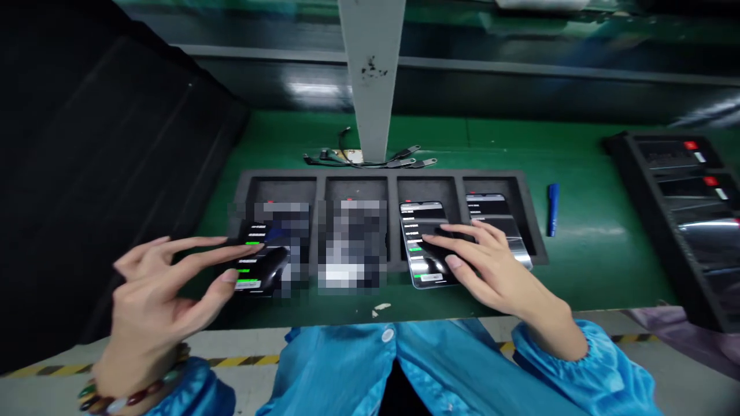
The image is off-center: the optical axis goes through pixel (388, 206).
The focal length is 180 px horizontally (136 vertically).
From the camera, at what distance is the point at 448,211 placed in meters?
0.316

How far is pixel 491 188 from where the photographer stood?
0.340 metres

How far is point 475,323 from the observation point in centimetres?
37.7

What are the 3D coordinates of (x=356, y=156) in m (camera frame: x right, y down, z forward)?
(-0.062, -0.128, 0.345)

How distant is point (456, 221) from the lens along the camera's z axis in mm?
310

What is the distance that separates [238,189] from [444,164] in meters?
0.365

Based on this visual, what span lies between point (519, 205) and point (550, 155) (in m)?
0.189

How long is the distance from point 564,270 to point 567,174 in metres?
0.249

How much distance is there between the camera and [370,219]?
29.2cm

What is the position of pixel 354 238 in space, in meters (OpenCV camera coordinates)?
(-0.055, 0.067, 0.286)

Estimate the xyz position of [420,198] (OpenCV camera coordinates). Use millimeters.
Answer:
(56, -20, 324)

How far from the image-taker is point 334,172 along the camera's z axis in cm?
30.2

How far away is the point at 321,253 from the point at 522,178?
0.386m

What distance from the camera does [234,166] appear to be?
1.014 feet

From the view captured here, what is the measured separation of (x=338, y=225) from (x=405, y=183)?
0.500 feet

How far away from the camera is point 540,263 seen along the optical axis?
290 mm

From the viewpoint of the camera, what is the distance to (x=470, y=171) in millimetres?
327

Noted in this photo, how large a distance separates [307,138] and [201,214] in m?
0.261
